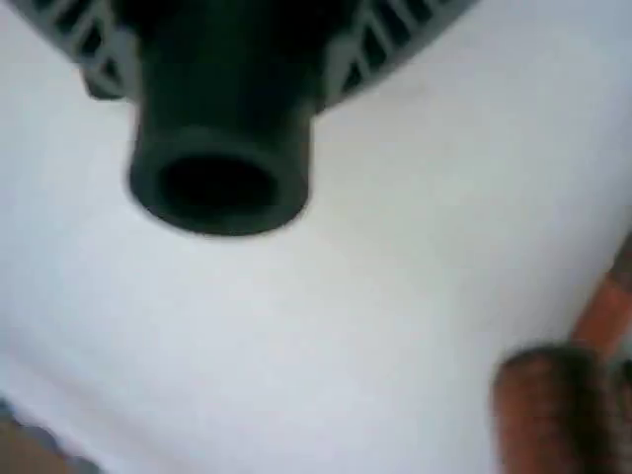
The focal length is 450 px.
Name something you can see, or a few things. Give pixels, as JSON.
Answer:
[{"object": "black sleeve", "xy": [219, 148]}]

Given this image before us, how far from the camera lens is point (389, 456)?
0.195 metres

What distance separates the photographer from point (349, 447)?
195 mm

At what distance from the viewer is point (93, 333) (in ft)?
0.859

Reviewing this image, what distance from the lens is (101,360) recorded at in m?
0.264

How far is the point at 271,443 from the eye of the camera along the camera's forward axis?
0.631ft
